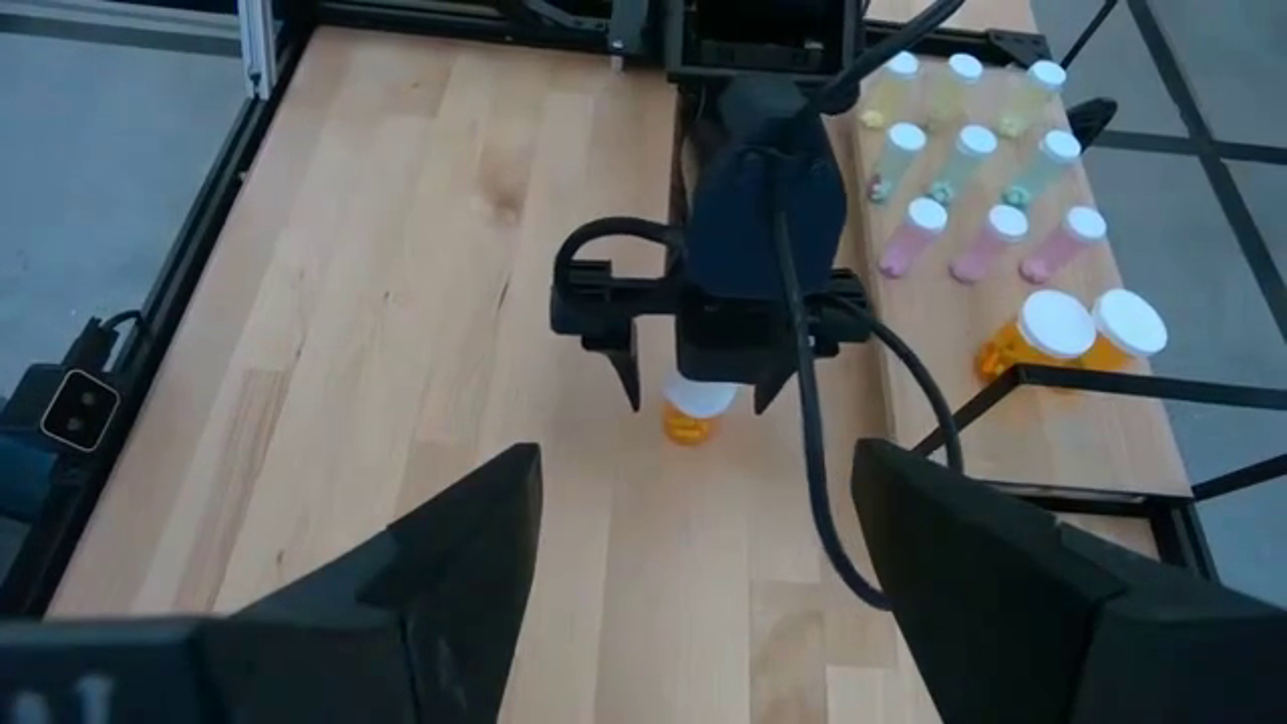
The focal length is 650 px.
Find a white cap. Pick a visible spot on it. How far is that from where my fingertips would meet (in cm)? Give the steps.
Where the fingertips would meet: at (705, 469), depth ≈ 10.9 cm
White cap: at (1129, 320), depth ≈ 39.9 cm
Forward = object depth - fingertip depth = 39.9 - 10.9 = 29.0 cm
Right of the fingertips ≈ 29.2 cm
Down from the fingertips ≈ -4.2 cm
Total distance = sqrt(forward^2 + right^2 + down^2) = sqrt(29.0^2 + 29.2^2 + (-4.2)^2) = 41.4 cm
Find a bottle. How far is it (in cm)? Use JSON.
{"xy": [1078, 234], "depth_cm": 44.2}
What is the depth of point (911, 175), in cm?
53.5
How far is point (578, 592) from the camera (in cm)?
41.3
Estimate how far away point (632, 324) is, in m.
0.367
